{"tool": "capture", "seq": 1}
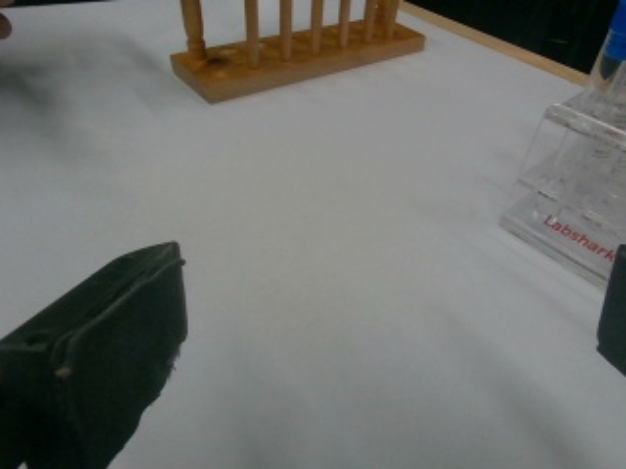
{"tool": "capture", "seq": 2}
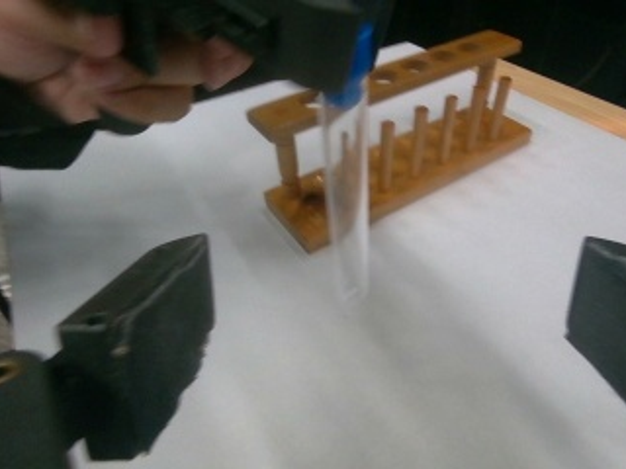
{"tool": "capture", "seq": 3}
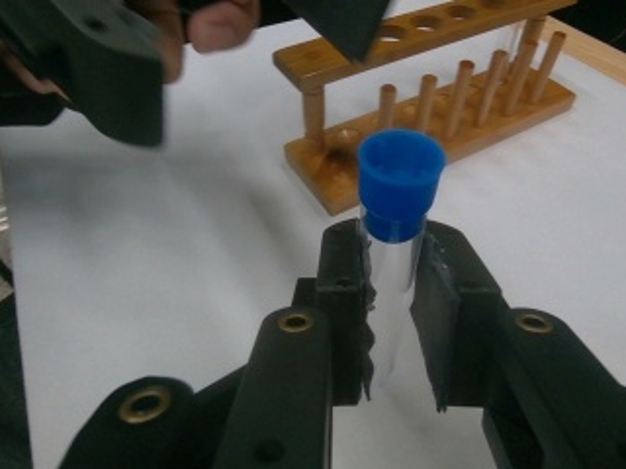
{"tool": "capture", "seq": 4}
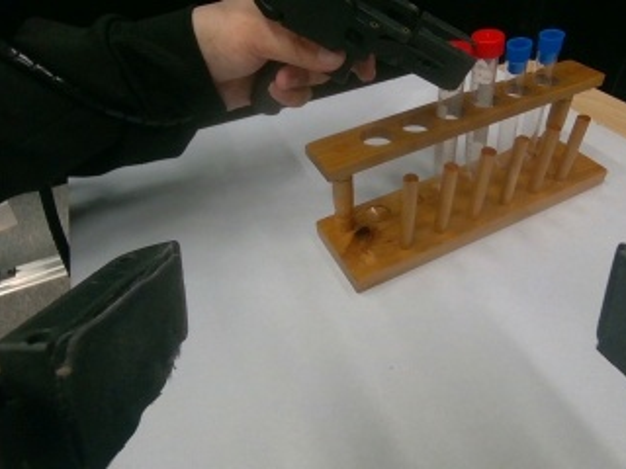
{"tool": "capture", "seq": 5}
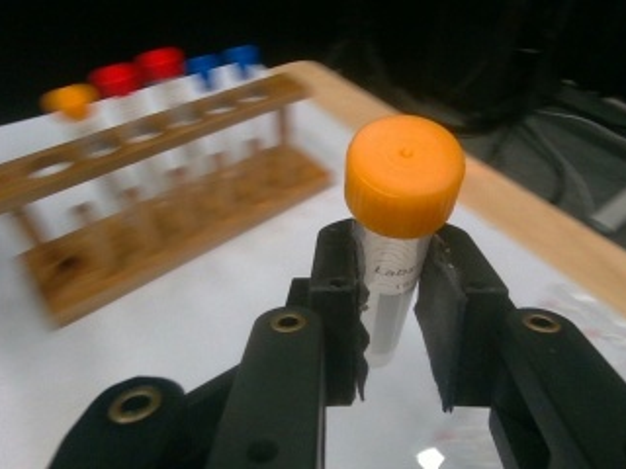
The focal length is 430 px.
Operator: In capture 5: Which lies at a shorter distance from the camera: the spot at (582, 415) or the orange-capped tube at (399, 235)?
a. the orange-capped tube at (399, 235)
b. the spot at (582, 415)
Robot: b. the spot at (582, 415)
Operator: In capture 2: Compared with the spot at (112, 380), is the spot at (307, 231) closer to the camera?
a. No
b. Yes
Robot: a. No
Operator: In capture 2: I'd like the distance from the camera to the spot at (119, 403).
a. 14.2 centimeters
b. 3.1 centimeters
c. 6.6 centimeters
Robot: c. 6.6 centimeters
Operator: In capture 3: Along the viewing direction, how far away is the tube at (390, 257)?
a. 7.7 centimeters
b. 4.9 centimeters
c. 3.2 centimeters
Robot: a. 7.7 centimeters
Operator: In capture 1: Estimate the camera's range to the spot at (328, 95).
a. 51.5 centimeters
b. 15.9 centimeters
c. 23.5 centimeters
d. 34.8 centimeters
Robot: d. 34.8 centimeters
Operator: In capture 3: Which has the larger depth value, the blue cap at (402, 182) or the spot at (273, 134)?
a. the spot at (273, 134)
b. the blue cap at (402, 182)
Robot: a. the spot at (273, 134)
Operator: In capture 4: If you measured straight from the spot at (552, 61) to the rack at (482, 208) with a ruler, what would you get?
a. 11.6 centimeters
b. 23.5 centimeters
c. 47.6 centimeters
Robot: a. 11.6 centimeters
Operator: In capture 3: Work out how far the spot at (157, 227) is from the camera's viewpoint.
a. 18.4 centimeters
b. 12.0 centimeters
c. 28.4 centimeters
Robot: c. 28.4 centimeters
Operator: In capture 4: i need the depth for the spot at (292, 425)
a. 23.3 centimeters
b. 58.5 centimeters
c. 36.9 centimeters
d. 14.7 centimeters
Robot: a. 23.3 centimeters
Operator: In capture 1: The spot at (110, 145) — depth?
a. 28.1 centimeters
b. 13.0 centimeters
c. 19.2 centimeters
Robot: a. 28.1 centimeters
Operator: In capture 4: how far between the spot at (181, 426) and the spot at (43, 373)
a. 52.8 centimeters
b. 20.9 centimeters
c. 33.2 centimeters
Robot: b. 20.9 centimeters
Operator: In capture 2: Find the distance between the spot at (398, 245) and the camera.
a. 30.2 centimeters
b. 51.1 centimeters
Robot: a. 30.2 centimeters
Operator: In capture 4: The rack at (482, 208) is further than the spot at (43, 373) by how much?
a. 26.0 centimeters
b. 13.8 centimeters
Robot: a. 26.0 centimeters
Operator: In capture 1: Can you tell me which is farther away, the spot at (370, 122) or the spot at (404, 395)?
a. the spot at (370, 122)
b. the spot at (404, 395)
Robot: a. the spot at (370, 122)
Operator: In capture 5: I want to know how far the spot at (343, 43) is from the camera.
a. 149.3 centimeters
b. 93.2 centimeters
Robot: a. 149.3 centimeters
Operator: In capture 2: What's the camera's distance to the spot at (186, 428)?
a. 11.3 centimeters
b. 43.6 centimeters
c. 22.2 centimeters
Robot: c. 22.2 centimeters
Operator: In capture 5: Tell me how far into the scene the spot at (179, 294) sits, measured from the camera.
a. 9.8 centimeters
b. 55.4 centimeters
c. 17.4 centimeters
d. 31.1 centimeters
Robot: d. 31.1 centimeters
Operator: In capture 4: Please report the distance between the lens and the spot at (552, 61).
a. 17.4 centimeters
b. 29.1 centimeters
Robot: b. 29.1 centimeters
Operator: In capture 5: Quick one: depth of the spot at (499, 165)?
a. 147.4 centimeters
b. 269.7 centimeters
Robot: a. 147.4 centimeters
